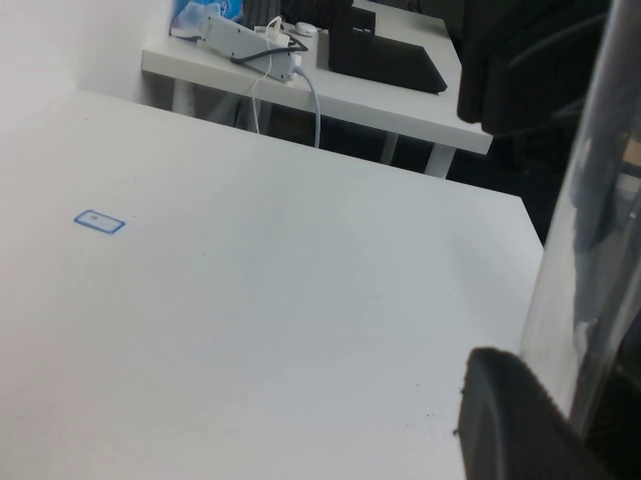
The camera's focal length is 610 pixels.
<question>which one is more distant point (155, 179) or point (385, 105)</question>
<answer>Point (385, 105)</answer>
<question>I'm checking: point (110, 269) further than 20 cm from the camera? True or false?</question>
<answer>True</answer>
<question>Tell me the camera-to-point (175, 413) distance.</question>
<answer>~34.3 cm</answer>
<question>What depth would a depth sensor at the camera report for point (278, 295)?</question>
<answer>~45.6 cm</answer>
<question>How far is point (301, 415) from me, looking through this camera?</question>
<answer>~36.6 cm</answer>
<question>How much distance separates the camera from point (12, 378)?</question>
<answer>~33.3 cm</answer>
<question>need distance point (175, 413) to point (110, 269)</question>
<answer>~13.3 cm</answer>
